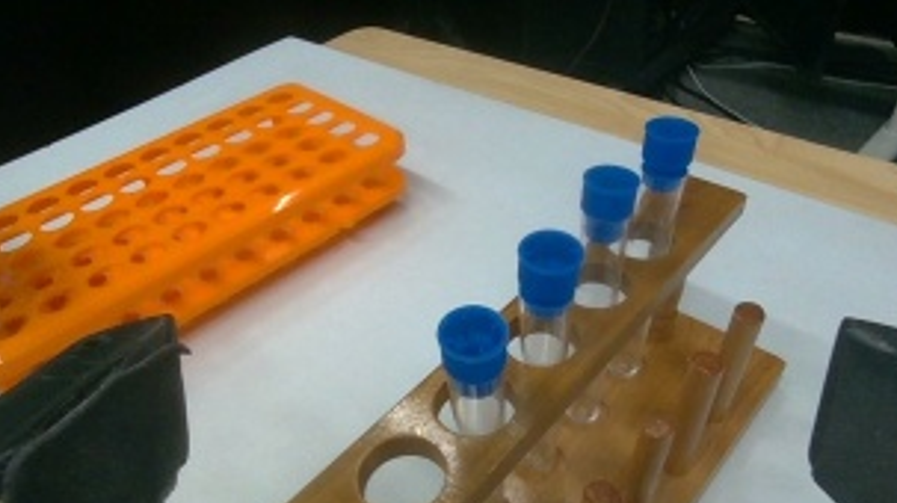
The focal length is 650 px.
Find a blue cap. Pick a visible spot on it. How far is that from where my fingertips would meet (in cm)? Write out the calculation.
Where the fingertips would meet: pixel (482, 341), depth ≈ 11.2 cm
Blue cap: pixel (552, 252), depth ≈ 16.3 cm
Ahead = object depth − fingertip depth = 16.3 − 11.2 = 5.1 cm
Right of the fingertips ≈ 2.2 cm
Down from the fingertips ≈ -1.9 cm
Total distance = √(ahead² + right² + down²) = √(5.1² + 2.2² + (-1.9)²) = 5.9 cm
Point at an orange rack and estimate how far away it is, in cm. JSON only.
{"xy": [152, 238], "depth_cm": 31.9}
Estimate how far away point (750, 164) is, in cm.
43.5
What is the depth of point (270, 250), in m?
0.346
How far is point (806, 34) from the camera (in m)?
1.511
